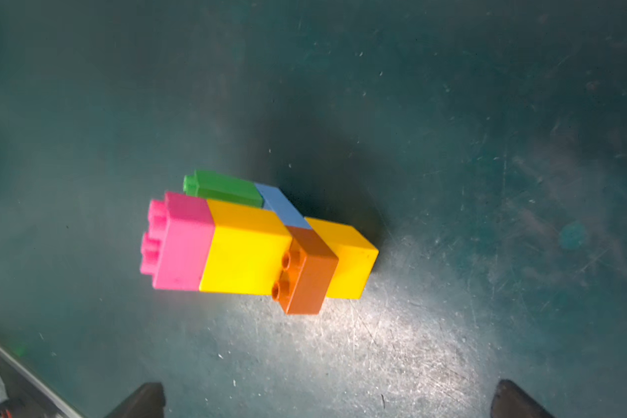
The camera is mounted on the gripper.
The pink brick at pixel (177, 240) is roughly 3.0 centimetres across.
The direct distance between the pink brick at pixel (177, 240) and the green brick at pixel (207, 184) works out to 4.9 centimetres.
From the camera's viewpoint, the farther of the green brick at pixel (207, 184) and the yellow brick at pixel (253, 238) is the green brick.
